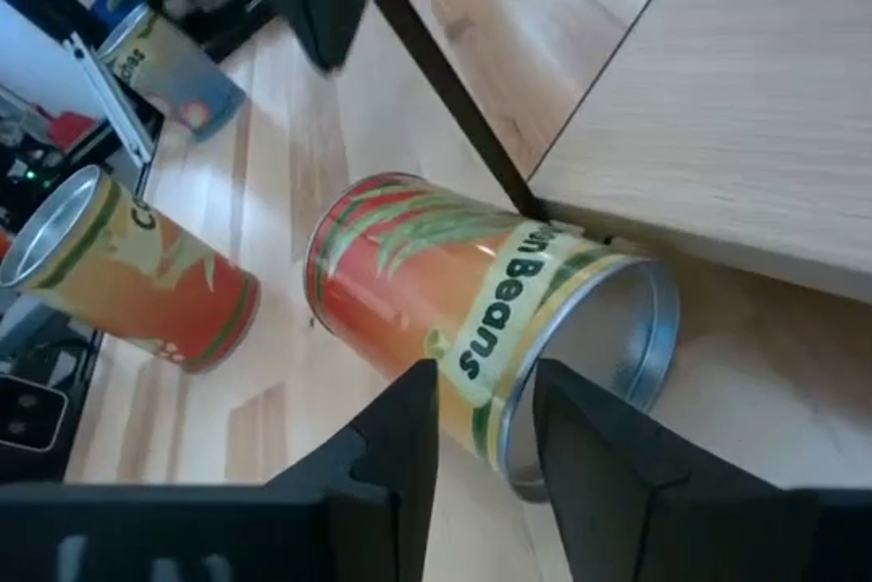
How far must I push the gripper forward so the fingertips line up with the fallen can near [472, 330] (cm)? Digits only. 1.4
